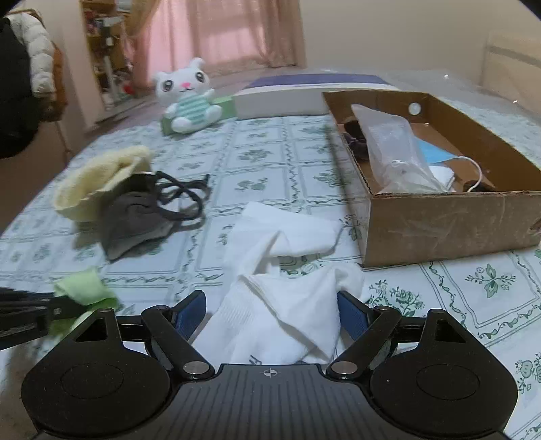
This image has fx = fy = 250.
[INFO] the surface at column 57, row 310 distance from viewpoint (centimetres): 13.9
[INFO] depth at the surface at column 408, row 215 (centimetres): 14.8
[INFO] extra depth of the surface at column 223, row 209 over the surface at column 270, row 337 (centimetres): 14.8
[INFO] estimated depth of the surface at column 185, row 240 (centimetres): 23.3
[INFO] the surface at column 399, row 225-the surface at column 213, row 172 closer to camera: surface at column 399, row 225
